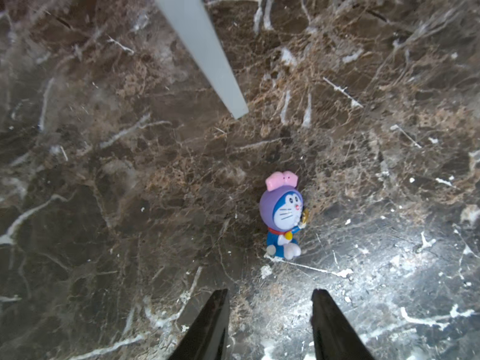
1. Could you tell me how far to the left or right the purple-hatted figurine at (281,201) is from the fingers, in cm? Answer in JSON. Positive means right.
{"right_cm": 0.7}
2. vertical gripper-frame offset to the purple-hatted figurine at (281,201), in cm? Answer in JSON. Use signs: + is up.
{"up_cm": 2.4}
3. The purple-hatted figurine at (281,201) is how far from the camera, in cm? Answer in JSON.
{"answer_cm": 12.2}
